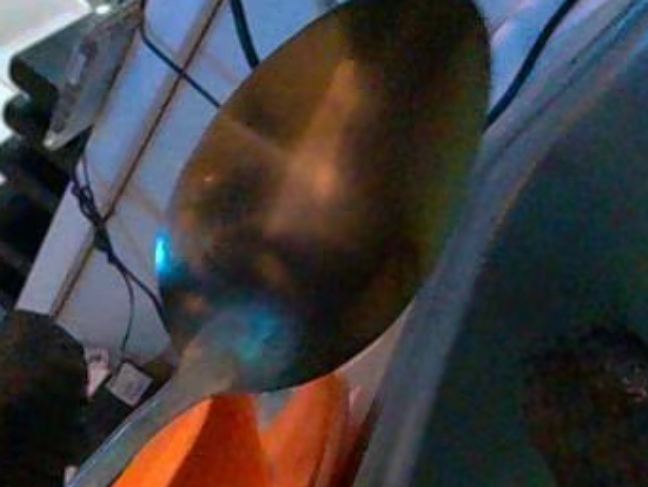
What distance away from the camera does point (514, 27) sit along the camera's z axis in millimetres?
451

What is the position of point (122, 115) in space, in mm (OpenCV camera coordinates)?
(-153, -97, 567)

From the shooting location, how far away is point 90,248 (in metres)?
0.691

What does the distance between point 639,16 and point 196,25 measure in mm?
270

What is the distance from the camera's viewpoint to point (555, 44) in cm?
40.1

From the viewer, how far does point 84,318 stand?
771 mm

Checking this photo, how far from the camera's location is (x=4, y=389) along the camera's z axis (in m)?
0.077

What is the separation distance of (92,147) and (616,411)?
0.562 m

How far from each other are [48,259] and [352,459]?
1.704 ft

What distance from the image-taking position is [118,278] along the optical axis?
2.340ft

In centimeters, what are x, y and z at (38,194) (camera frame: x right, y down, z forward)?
(-29.2, -5.0, 75.3)

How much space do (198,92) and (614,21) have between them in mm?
282

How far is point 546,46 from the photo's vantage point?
0.413m

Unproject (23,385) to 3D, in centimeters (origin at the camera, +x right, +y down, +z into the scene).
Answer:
(-3.3, 1.6, 8.0)

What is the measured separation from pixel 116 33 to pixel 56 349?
0.458 m

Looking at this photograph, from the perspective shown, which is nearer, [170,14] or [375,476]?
[375,476]

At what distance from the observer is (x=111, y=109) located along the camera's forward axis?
0.566 meters

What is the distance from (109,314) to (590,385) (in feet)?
2.344

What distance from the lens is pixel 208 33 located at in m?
0.507
